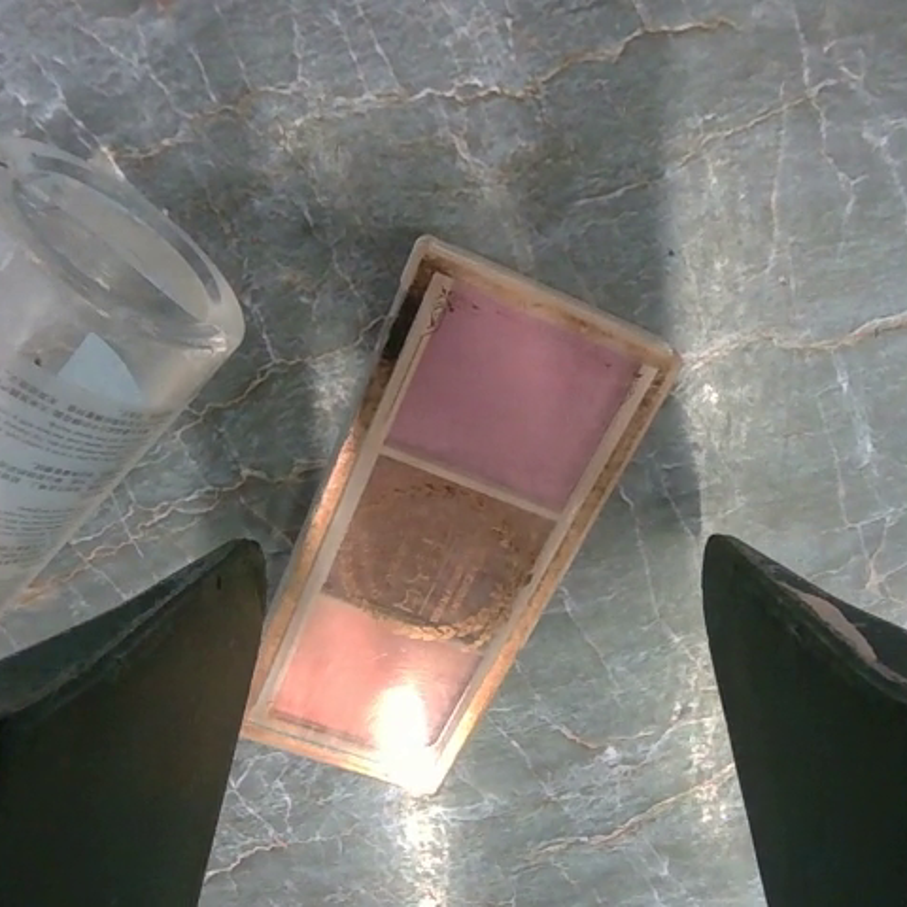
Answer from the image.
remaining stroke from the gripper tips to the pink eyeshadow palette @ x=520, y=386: 0.6 in.
